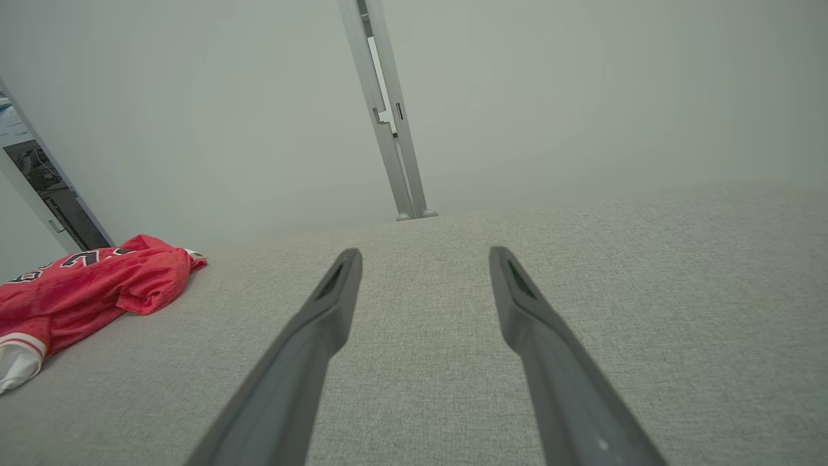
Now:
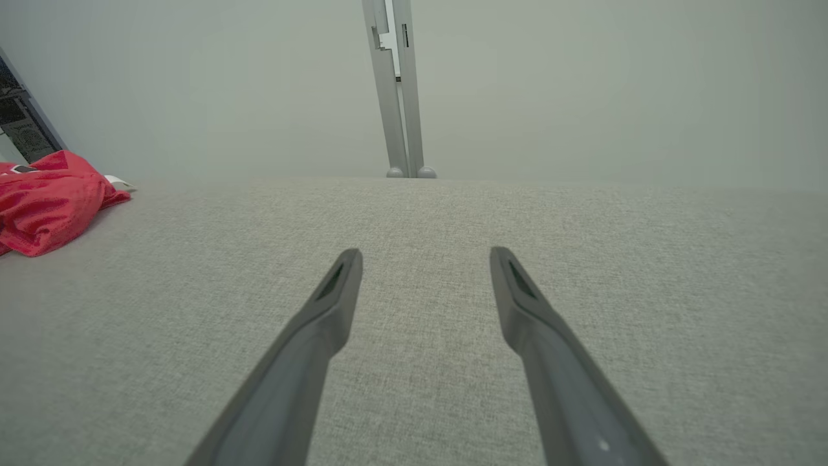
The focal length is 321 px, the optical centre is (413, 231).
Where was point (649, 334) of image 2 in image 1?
[599, 284]
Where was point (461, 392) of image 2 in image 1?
[491, 332]
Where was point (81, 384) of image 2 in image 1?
[240, 376]
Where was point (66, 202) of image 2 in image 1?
[169, 269]
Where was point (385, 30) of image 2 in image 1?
[383, 109]
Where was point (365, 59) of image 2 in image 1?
[369, 131]
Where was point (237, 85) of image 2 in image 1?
[264, 164]
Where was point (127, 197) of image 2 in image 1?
[204, 263]
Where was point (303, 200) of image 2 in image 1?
[349, 244]
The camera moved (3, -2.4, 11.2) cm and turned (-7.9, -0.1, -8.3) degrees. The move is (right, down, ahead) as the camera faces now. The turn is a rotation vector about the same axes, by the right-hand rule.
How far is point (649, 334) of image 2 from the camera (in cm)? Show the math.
Match in image 1: (599, 284)
Lens distortion: small
With the camera's turn undone = (599, 284) rotated by (7.9, 0.1, 8.3) degrees = (590, 265)
Shift in y = 265 - 334 = -69 px
Pixels from centre = 265 - 231 = 34 px
Depth = (focal length * move down - pixels from centre * move ahead) / shift = (321 * (-2.4) - 34 * 11.2) / (-69) = (-770.4 - 380.8) / (-69) = -1151.2 / (-69) = 16.7 cm
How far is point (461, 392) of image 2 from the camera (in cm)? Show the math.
Match in image 1: (491, 332)
Lens distortion: small
With the camera's turn undone = (491, 332) rotated by (7.9, 0.1, 8.3) degrees = (477, 295)
Shift in y = 295 - 392 = -97 px
Pixels from centre = 295 - 231 = 64 px
Depth = (focal length * move down - pixels from centre * move ahead) / shift = (321 * (-2.4) - 64 * 11.2) / (-97) = (-770.4 - 716.8) / (-97) = -1487.2 / (-97) = 15.3 cm
